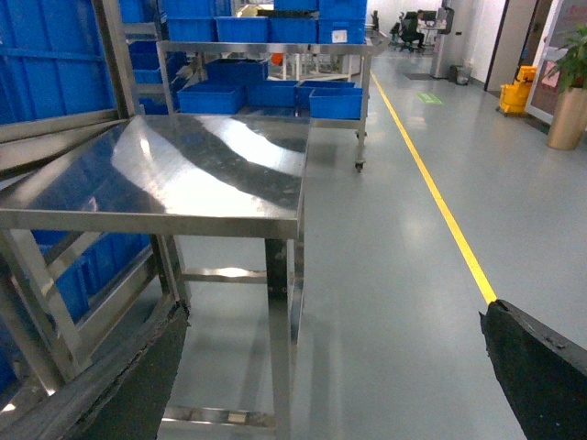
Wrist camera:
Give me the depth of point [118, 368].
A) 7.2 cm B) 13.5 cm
A)
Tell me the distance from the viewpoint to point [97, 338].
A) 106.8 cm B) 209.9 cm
A)
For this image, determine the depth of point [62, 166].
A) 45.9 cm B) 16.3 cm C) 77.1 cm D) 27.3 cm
C)
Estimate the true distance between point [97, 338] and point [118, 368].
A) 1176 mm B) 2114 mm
A)
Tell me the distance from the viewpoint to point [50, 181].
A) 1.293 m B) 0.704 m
B)
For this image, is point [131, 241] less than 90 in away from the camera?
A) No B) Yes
B)
